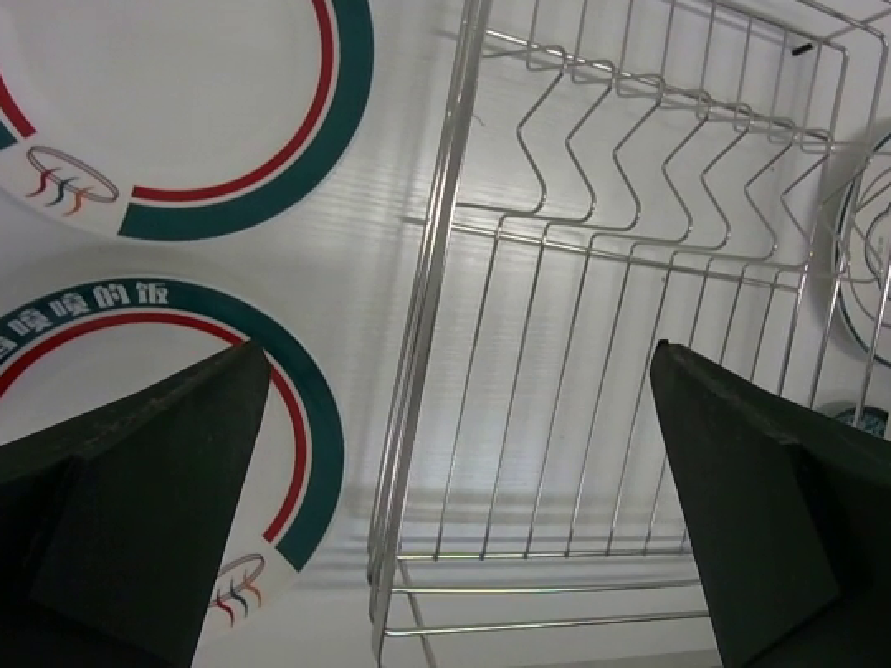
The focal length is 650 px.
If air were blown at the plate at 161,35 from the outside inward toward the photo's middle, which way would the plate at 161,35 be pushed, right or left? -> right
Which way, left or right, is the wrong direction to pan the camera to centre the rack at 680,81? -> left
